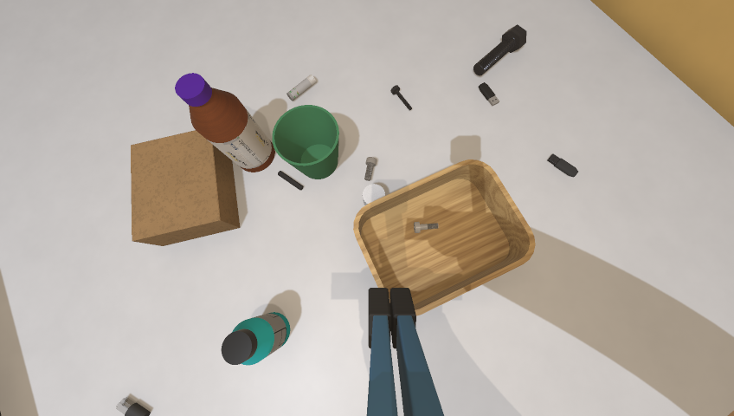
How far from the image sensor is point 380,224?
38.9cm

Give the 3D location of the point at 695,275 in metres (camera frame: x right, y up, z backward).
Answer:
(0.423, -0.086, -0.359)

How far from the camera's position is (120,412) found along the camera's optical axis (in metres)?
0.345

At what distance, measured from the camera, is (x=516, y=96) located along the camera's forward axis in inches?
17.14

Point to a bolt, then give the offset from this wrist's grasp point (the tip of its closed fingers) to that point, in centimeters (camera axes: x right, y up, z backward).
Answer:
(424, 226), offset (6.6, 2.3, -23.5)

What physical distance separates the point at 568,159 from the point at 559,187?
4.7cm

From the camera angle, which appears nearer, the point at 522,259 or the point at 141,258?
the point at 522,259

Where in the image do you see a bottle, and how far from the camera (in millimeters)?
[255,339], 281 millimeters

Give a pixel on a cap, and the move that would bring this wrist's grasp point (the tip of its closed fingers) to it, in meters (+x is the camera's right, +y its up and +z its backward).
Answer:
(372, 193), offset (-0.003, 0.067, -0.238)

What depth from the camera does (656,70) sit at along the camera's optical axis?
1.434ft

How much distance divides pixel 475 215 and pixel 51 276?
1.972 ft

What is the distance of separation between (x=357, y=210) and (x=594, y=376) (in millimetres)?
354

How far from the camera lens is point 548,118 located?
424 mm

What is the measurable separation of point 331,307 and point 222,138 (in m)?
0.247

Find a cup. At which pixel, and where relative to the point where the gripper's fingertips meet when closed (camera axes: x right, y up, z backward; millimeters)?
[308, 140], offset (-97, 147, -272)

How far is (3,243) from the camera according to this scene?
408 millimetres

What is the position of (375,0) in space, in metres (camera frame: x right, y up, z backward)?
(0.015, 0.368, -0.496)

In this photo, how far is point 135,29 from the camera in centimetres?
50.1

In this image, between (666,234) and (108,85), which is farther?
(108,85)

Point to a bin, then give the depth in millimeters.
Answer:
[451, 248], 377 millimeters

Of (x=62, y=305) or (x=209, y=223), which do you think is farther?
(x=62, y=305)

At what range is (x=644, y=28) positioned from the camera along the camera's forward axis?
1.449 ft
